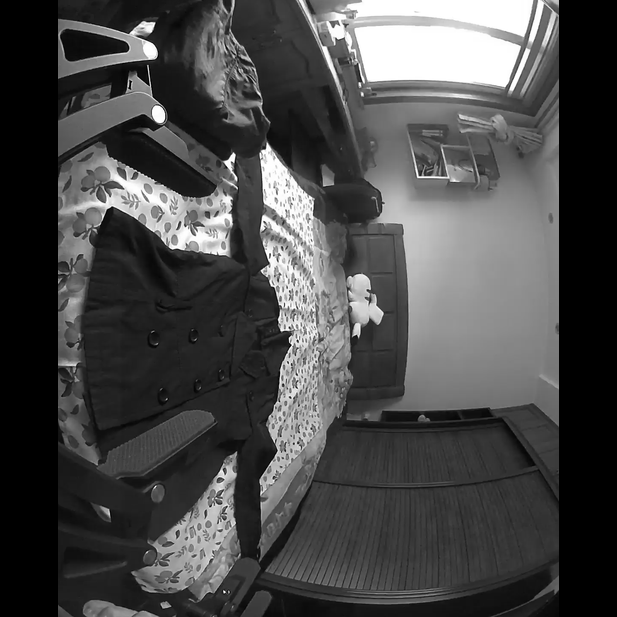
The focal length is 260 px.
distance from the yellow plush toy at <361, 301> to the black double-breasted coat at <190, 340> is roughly 164 centimeters
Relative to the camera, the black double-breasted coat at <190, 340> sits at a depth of 45 centimeters.
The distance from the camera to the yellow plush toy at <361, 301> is 196 centimeters.
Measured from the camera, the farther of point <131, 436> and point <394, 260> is point <394, 260>.
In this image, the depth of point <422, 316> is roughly 213 centimeters.
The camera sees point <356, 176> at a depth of 205 centimeters.
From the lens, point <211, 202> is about 52 centimeters away.
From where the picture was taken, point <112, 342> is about 28 centimeters away.
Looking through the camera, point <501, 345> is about 192 centimeters away.
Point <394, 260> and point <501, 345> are 130 centimeters apart.
